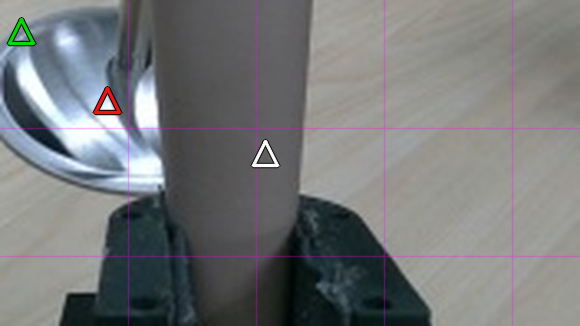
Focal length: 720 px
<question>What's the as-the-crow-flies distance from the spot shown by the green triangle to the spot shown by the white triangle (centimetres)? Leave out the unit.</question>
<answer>33</answer>
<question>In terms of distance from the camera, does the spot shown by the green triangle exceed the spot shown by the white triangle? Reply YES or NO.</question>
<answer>YES.</answer>
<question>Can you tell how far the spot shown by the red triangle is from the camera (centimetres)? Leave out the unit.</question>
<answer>35</answer>
